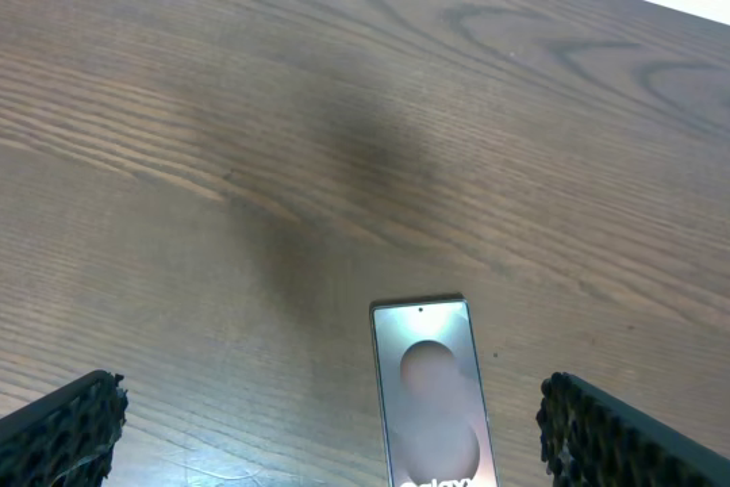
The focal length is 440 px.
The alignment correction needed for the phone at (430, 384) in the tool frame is 7.0 cm to the right and 16.3 cm down.
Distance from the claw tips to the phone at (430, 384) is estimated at 24.8 cm.
